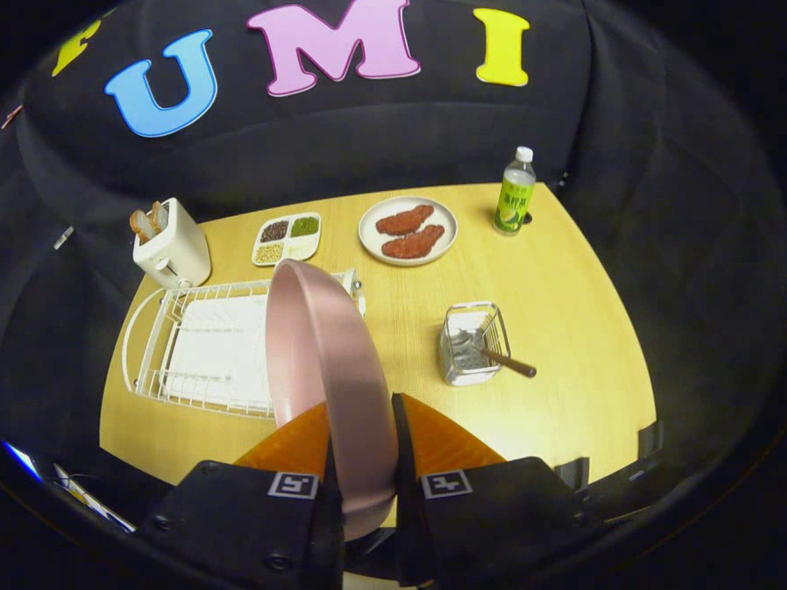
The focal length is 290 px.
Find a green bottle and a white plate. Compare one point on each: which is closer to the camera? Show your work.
Green bottle: pixel (518, 184), depth ≈ 44.5 cm
White plate: pixel (399, 204), depth ≈ 63.4 cm
Depths: 44.5 < 63.4
Answer: green bottle
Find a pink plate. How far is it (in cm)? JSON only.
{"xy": [320, 320], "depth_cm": 10.5}
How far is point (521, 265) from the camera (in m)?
0.505
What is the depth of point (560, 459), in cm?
27.5
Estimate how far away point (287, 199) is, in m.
0.781
